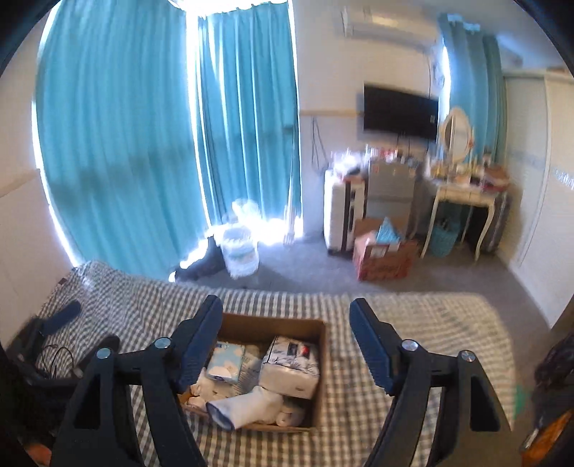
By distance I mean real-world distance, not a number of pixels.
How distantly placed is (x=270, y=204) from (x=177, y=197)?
3.044 feet

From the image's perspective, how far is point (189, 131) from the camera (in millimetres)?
1635

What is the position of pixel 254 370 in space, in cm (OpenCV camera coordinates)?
(-5.6, 22.5, 34.0)

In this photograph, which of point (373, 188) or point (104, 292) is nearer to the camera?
point (104, 292)

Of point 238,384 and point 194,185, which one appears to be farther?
point 194,185

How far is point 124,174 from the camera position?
1.009 metres

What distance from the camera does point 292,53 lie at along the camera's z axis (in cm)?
145.6

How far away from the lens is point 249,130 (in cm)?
185.4

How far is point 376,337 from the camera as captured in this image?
87 mm

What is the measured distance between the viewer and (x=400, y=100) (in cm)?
140.0

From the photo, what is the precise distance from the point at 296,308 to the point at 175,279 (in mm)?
1443

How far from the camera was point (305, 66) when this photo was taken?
4.756 ft

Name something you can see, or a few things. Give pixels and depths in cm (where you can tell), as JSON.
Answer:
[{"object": "suitcase", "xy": [337, 212], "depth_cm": 166.5}, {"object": "blue tissue pack", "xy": [225, 363], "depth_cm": 32.0}, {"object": "cardboard box", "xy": [319, 363], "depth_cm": 30.7}, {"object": "white sock", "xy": [248, 406], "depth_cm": 23.9}, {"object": "floor box", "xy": [384, 251], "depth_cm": 140.2}, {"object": "water jug", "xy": [240, 247]}]

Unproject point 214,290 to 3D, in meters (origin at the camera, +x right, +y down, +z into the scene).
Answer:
(-0.200, 0.136, 0.586)

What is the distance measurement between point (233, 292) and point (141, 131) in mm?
1268

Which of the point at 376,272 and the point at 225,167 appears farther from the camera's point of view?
the point at 225,167

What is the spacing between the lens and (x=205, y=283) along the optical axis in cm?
164.4

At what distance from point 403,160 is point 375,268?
2.834 ft
